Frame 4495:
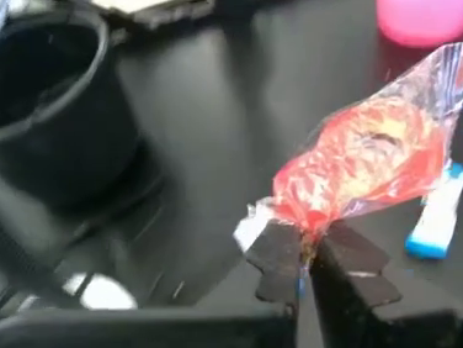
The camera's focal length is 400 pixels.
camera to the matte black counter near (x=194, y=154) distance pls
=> 17.6 in
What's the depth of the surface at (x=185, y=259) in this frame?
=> 14.8 in
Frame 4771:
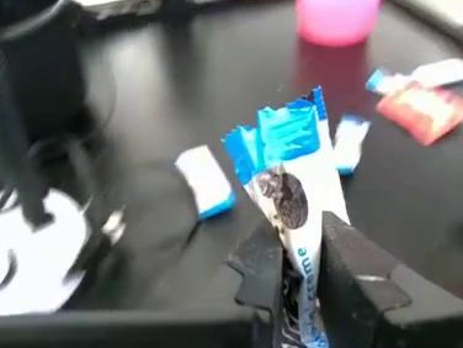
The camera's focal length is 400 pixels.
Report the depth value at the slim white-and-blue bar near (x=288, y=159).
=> 3.6 in
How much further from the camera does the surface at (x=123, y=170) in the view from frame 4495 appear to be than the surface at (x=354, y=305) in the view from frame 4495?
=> 14.7 in
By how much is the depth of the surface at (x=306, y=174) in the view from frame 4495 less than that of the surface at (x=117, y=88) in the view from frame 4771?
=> 16.8 in
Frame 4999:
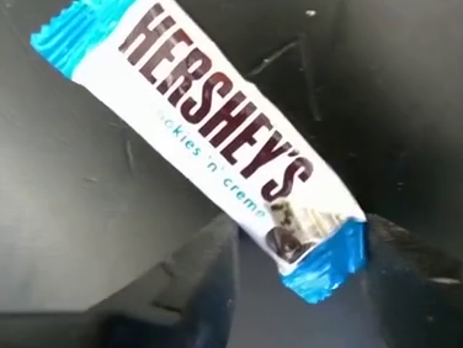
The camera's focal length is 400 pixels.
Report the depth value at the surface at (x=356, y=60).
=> 3.3 in
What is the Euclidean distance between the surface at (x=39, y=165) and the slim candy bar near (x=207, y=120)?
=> 1.8 in
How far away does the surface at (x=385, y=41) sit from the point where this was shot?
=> 3.2 in
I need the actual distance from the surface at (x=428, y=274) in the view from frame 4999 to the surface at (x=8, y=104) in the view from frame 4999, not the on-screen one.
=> 3.9 in
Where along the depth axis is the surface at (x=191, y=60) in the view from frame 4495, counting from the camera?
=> 21.4 in
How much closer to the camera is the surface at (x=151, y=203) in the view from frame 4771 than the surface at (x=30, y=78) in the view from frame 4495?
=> 2.6 in
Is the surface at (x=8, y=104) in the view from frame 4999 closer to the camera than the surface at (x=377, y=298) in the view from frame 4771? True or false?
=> False
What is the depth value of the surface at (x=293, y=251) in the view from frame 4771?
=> 3.5 in
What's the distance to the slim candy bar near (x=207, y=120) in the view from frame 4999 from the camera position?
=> 3.4 in
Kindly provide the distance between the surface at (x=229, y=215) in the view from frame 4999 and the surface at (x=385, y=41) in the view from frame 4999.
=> 2.0 in
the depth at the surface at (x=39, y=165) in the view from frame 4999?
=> 4.1 in
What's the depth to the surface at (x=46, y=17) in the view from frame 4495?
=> 16.9 in
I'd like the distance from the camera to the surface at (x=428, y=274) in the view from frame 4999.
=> 2.8 in
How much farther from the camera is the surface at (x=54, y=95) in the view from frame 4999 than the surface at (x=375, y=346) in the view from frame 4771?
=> 1.2 in
